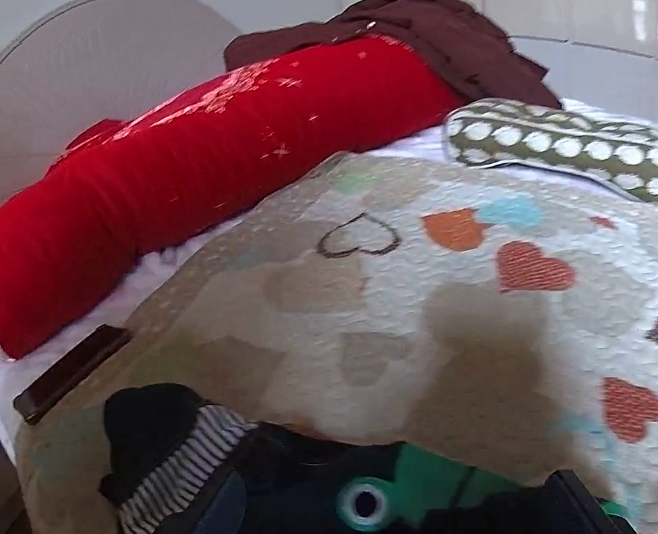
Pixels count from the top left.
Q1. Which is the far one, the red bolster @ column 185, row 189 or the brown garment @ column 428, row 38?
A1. the brown garment

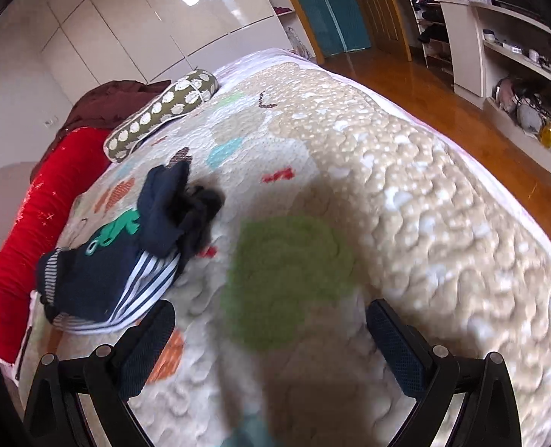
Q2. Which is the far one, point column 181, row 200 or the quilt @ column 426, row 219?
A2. point column 181, row 200

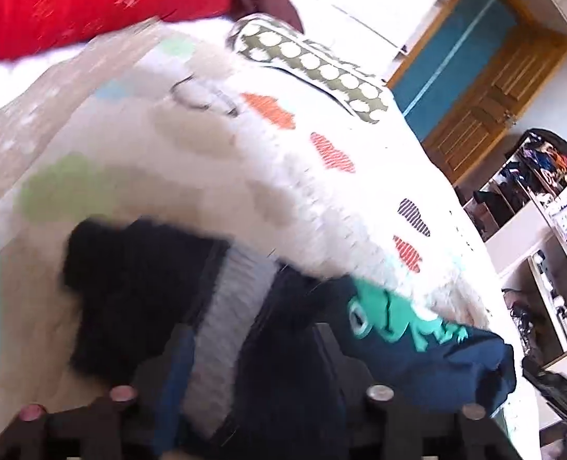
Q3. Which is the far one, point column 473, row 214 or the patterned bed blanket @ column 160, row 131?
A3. point column 473, row 214

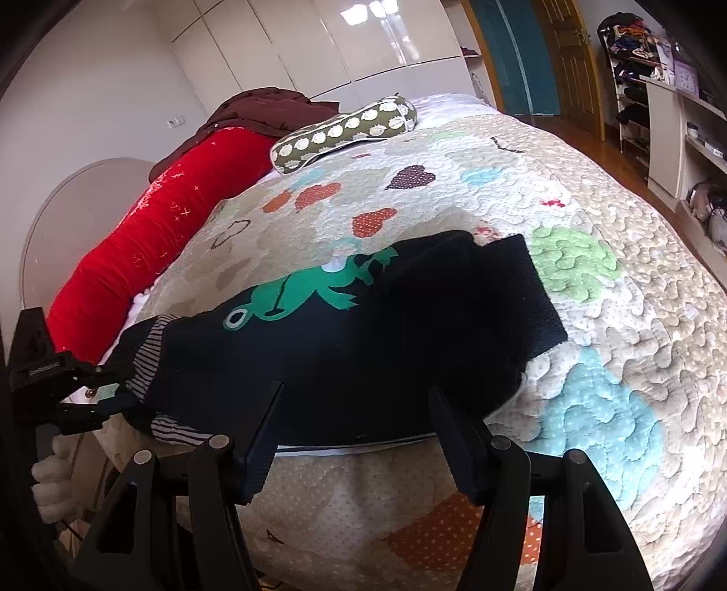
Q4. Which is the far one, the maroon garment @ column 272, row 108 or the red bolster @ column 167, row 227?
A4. the maroon garment

